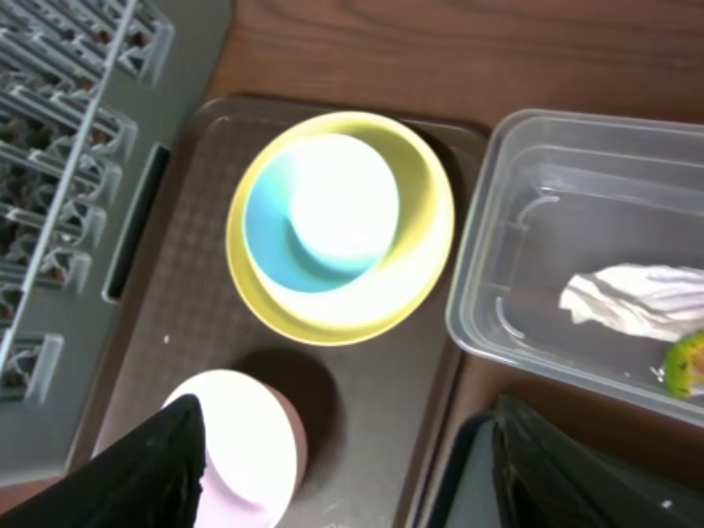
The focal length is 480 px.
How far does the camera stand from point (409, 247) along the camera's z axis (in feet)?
1.178

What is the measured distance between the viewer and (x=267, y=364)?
38.2 centimetres

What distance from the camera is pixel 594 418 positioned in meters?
0.305

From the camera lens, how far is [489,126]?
0.364 meters

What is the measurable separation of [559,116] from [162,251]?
1.138 ft

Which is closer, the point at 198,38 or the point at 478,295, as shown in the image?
the point at 478,295

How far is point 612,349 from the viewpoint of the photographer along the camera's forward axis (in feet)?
1.003

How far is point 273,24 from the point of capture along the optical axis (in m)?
0.451

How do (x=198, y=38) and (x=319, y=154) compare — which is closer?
(x=319, y=154)

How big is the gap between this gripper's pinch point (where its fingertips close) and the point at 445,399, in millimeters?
254

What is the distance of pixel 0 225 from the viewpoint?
497 mm

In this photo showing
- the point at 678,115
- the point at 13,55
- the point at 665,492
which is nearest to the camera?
the point at 665,492

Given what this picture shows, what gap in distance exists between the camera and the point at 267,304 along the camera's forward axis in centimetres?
38.2

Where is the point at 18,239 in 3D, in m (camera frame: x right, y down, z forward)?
(-0.343, -0.025, 0.478)

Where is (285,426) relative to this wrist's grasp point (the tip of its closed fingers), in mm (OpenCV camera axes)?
(-42, 73, 220)

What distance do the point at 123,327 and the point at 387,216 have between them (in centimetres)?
26.1

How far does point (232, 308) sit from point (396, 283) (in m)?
0.145

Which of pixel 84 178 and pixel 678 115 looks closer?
pixel 678 115

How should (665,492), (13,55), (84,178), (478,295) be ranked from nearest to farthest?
(478,295) → (665,492) → (84,178) → (13,55)

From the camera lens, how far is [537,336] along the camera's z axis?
12.68 inches

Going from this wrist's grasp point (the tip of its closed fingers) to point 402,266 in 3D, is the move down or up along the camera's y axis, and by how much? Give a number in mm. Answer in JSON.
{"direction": "up", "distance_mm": 33}

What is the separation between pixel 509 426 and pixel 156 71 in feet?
1.400

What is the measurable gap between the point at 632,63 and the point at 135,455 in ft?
1.297

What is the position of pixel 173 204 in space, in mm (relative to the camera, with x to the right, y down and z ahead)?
(-168, -56, 443)

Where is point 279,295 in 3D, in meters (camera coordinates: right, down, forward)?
(-0.059, 0.025, 0.385)

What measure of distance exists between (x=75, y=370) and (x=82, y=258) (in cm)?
9.8

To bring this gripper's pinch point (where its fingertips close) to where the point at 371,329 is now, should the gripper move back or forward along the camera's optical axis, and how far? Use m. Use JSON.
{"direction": "forward", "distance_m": 0.253}
